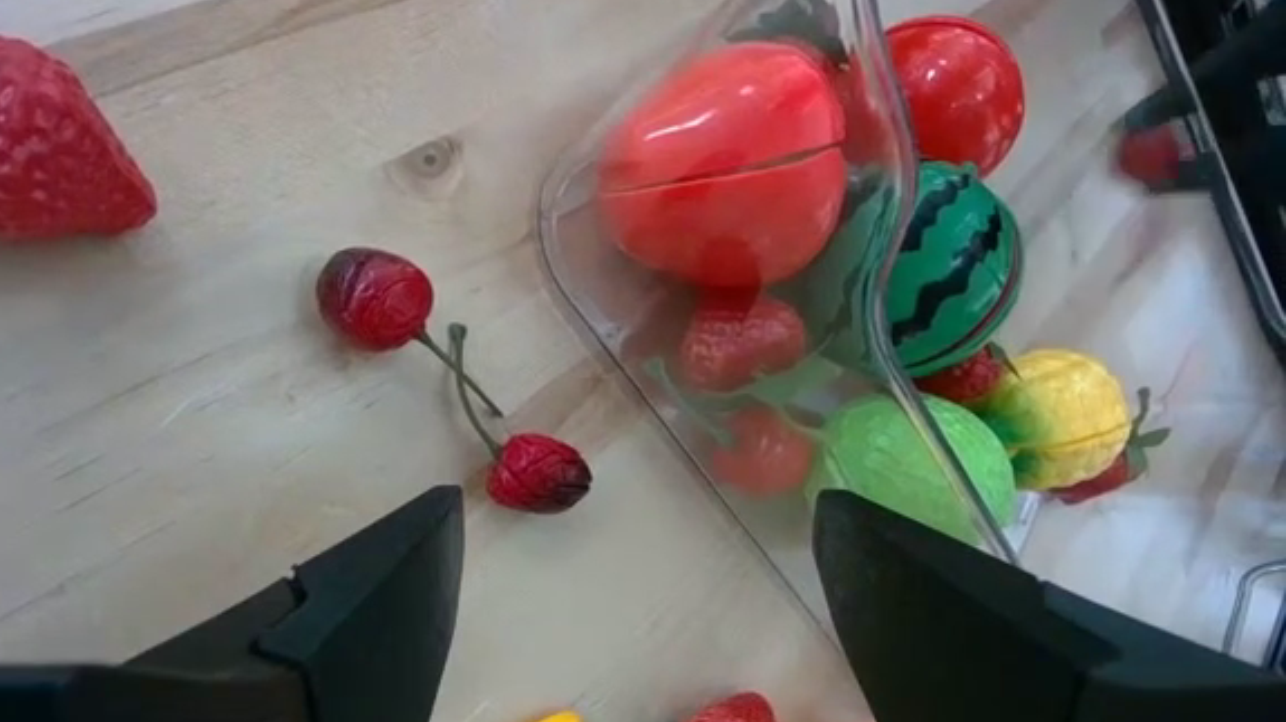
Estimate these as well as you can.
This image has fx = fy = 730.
Query: What's the camera's distance to the yellow lemon? Tell me briefly.
Result: Looks like 236 millimeters.
Query: What's the range from the camera to the large strawberry? Tell me briefly.
Result: The depth is 106 millimeters.
Query: Can you tell me which is farther away, the big red fruit seen at (725, 164) or the lime green fruit seen at (906, 466)? Tell me briefly.
Result: I think the lime green fruit.
Query: What is the maximum extent of the striped watermelon? Tell me briefly.
Result: Around 51 millimeters long.
